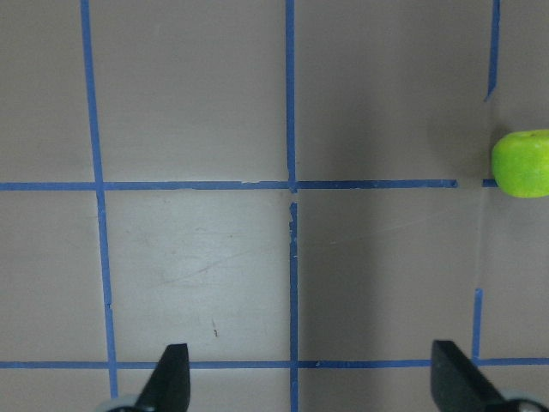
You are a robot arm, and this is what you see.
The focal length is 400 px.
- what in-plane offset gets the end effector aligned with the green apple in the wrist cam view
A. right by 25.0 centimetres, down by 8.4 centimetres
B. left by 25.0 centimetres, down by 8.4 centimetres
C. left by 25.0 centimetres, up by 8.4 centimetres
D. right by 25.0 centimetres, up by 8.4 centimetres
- D. right by 25.0 centimetres, up by 8.4 centimetres
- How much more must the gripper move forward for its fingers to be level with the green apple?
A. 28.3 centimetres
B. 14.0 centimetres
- A. 28.3 centimetres
